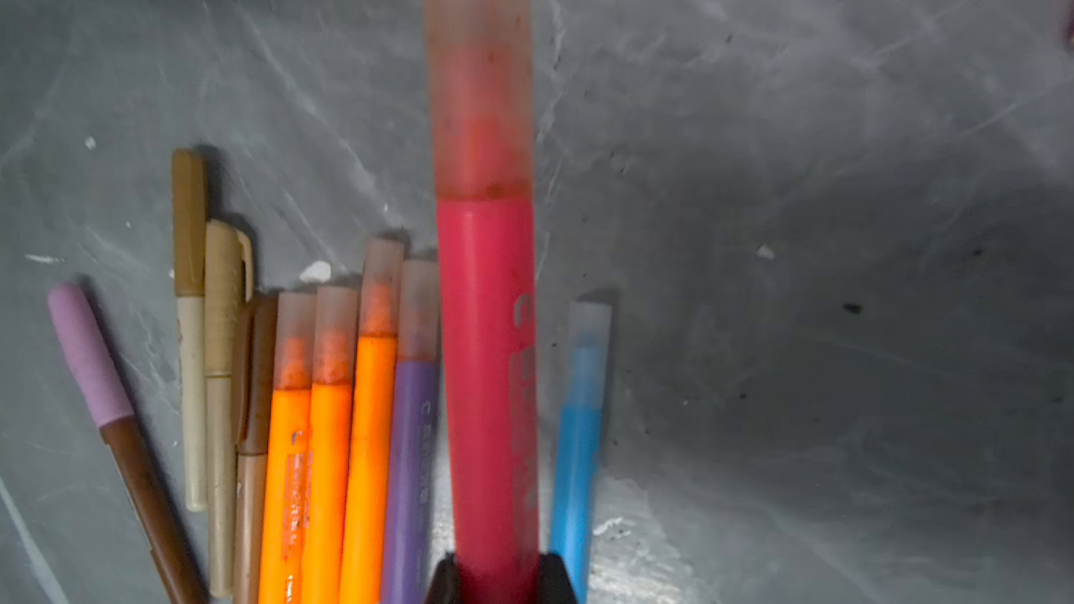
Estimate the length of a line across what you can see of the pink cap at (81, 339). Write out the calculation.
Actual span ≈ 5.8 cm
Edge pixels: (59, 285), (114, 422)
Span in pixels = √((114 − 59)² + (422 − 285)²) = 148 px
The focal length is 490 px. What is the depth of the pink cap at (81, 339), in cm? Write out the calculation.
Distance from the camera = focal length × actual span ÷ span in pixels = 490 × 5.8 ÷ 148 = 19.2 cm
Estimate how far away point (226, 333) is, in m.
0.190
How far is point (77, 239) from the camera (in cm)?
21.3
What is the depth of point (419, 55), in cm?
20.3
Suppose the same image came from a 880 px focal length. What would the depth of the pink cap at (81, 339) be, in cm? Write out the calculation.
Distance from the camera = focal length × actual span ÷ span in pixels = 880 × 5.8 ÷ 148 = 34.5 cm
